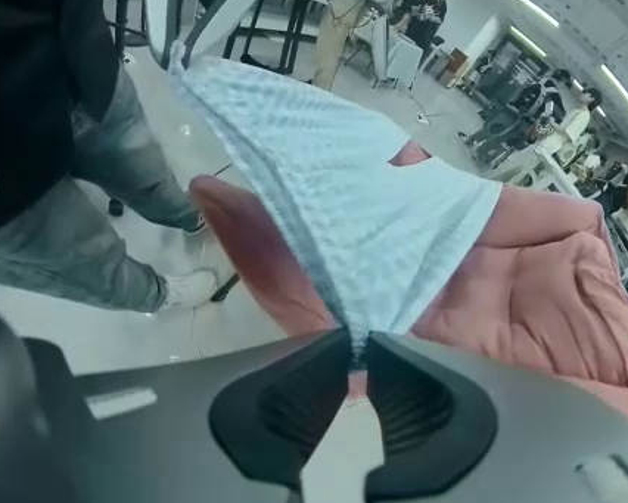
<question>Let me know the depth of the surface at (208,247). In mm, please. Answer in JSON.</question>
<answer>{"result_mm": 927}</answer>
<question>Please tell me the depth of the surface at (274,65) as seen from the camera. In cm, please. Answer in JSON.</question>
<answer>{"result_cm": 179.7}</answer>
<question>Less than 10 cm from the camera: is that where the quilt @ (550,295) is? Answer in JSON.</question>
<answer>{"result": false}</answer>
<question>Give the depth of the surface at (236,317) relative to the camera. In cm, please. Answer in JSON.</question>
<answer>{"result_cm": 85.1}</answer>
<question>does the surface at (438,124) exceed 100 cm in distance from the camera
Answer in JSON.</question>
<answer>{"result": true}</answer>
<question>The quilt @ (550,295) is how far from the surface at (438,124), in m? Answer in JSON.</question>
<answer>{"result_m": 3.062}</answer>
